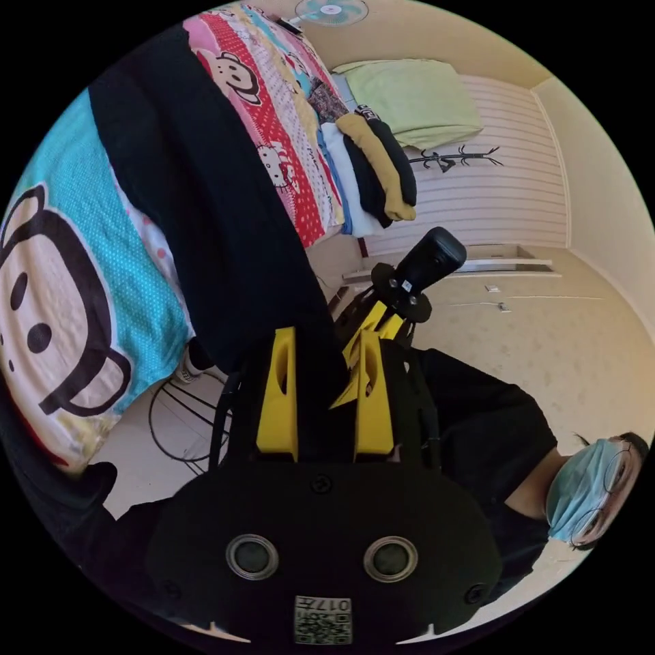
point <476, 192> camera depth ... 122.5 centimetres
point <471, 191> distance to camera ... 124.3 centimetres
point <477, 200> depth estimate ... 127.5 centimetres
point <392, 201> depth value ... 44.4 centimetres
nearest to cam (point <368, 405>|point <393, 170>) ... Point <368, 405>
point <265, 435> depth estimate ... 6.3 centimetres
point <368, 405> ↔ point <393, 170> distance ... 56.7 centimetres
